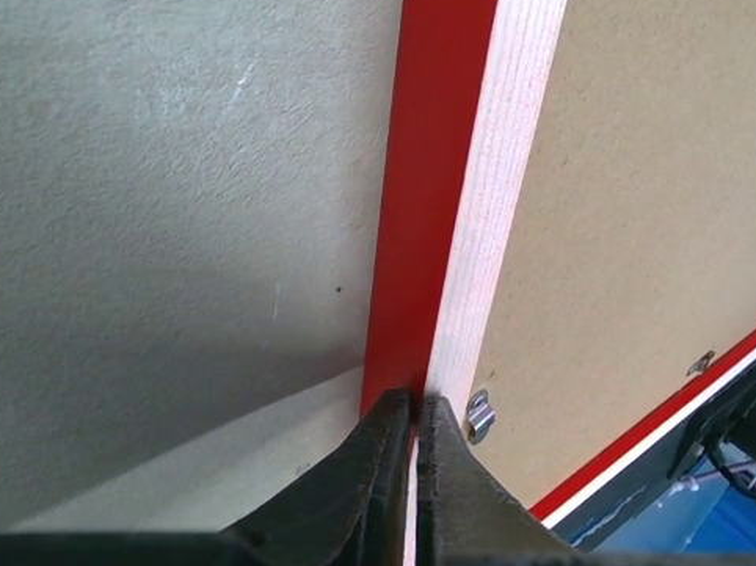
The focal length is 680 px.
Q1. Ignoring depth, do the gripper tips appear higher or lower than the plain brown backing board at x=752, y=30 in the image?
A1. lower

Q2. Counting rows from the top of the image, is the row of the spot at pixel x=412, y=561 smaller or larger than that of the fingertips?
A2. larger

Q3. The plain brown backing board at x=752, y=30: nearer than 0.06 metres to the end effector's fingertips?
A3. no

